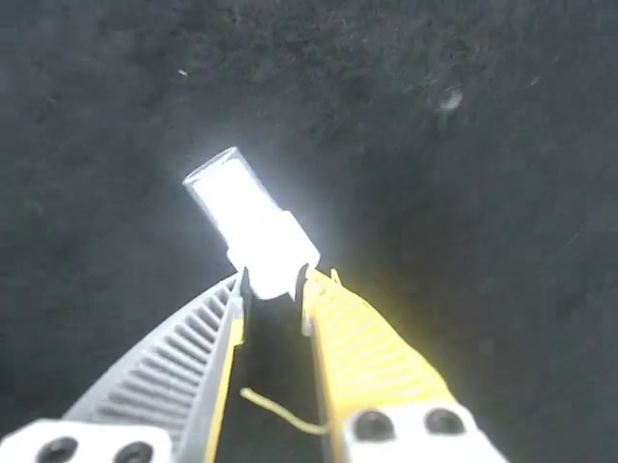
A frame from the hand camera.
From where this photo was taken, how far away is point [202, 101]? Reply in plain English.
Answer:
Close to 12.7cm.
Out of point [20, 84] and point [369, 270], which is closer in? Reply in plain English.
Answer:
point [20, 84]
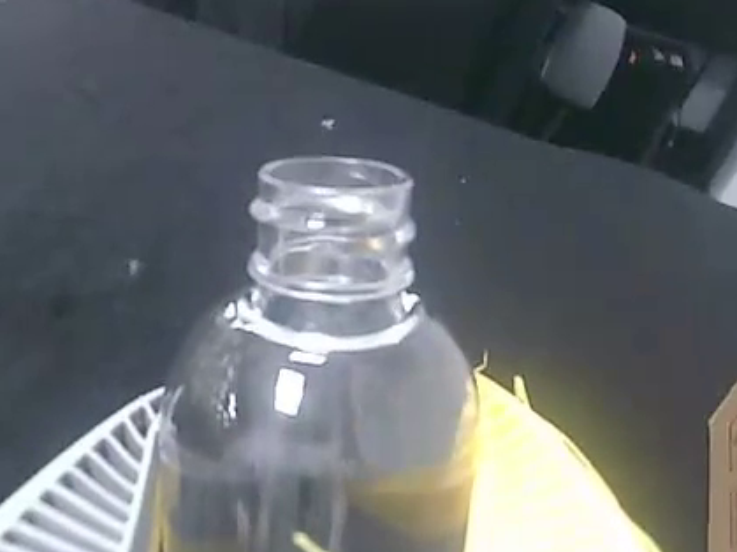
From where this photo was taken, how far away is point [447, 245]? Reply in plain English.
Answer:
Close to 36.5cm.
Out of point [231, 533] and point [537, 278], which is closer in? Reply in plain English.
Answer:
point [231, 533]
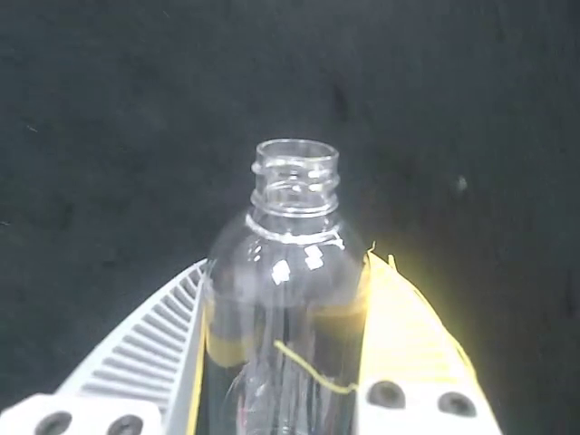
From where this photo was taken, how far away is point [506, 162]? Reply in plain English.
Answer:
Close to 25.4cm.
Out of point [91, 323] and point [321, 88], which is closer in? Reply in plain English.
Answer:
point [91, 323]
